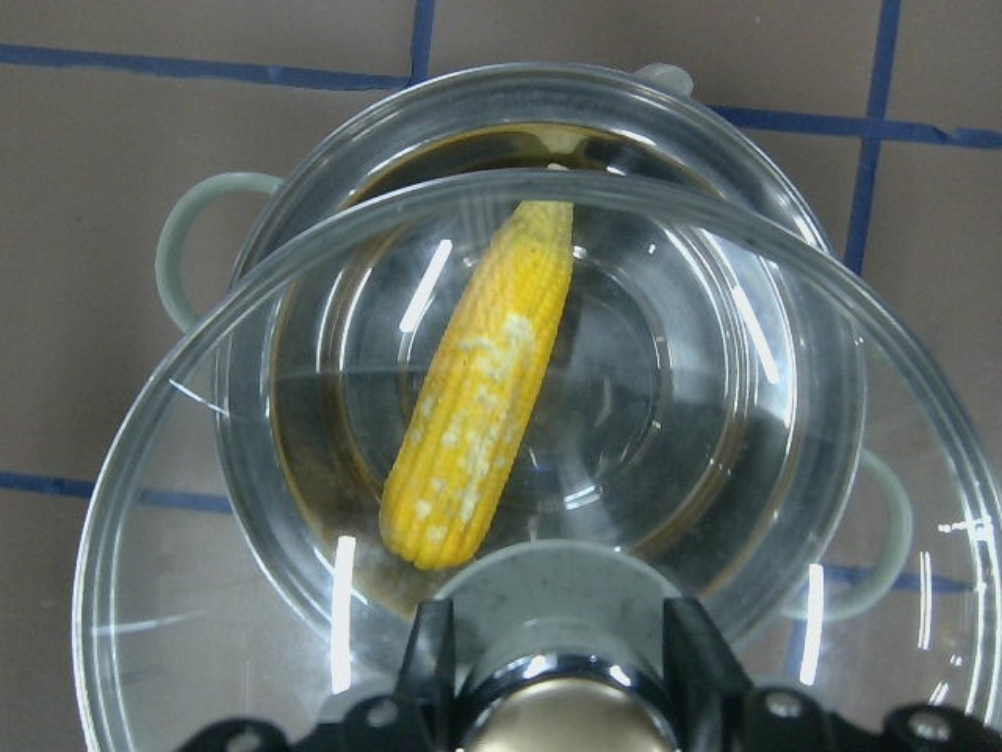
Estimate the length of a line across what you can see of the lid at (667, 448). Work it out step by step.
Actual size ~ 22.4 cm
Endpoints: (105, 467), (972, 438)
Apparent size = sqrt((972 - 105)**2 + (467 - 438)**2) = 867 px
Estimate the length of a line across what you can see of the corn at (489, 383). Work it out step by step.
Actual size ~ 4.7 cm
Endpoints: (433, 362), (534, 401)
Apparent size = sqrt((534 - 433)**2 + (401 - 362)**2) = 108 px
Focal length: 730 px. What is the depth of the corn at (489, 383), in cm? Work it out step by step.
Depth = focal length * actual size / apparent size = 730 * 4.7 / 108 = 31.8 cm
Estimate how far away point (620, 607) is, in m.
0.147
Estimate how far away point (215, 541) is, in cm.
35.6
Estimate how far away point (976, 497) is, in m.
0.191
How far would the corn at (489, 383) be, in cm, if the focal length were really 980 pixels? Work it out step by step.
Depth = focal length * actual size / apparent size = 980 * 4.7 / 108 = 42.6 cm
